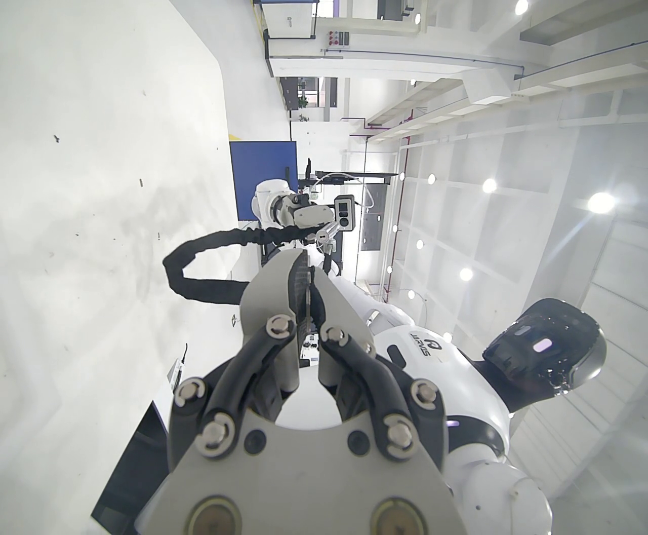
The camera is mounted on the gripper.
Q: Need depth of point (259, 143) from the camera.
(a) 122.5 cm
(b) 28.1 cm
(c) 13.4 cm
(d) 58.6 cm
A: (a)
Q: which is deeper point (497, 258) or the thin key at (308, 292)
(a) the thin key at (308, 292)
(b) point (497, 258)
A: (b)
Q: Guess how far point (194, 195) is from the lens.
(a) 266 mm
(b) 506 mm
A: (b)
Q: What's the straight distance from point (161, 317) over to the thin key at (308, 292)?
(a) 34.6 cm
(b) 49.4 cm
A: (a)
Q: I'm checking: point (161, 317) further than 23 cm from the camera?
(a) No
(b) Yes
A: (b)
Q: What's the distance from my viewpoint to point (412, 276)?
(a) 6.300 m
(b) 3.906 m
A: (a)
